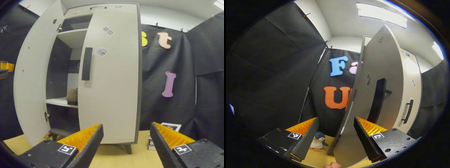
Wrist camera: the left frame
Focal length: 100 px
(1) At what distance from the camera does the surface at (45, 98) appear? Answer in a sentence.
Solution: It's 460 mm away.
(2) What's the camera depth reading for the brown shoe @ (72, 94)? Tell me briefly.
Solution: Approximately 413 mm.
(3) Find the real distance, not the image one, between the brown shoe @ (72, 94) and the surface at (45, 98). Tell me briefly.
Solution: ~208 mm
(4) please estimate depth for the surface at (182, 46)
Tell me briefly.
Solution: 859 mm, roughly.
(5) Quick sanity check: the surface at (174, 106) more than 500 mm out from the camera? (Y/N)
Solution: Y.
